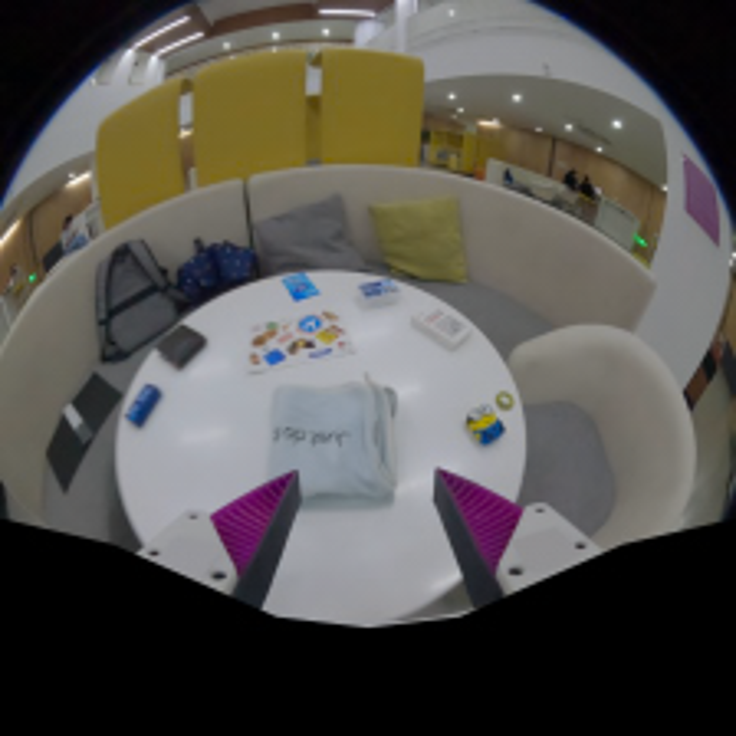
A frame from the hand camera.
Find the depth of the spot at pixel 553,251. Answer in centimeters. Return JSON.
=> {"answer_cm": 95.7}
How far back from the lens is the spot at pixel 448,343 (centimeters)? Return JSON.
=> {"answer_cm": 57.4}
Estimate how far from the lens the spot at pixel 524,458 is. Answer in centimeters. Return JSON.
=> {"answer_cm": 41.4}
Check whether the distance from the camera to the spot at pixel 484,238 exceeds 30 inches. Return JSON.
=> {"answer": true}
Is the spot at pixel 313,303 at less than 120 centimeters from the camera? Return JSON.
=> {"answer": true}
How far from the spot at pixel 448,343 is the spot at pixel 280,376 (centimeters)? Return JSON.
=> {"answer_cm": 33.8}
